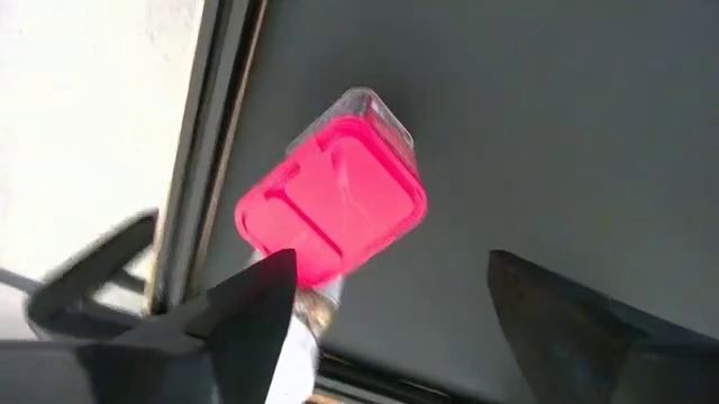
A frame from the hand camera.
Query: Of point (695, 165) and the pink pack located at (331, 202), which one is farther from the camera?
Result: My answer is point (695, 165).
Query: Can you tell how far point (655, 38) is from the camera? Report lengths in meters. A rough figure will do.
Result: Close to 0.17 m.
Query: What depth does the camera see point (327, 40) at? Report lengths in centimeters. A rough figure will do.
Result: Roughly 18 cm.
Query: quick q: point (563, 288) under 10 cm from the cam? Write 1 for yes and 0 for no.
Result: 1
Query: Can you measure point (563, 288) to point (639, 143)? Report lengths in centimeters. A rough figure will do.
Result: About 17 cm apart.
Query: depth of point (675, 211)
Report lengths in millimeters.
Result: It's 210 mm away.
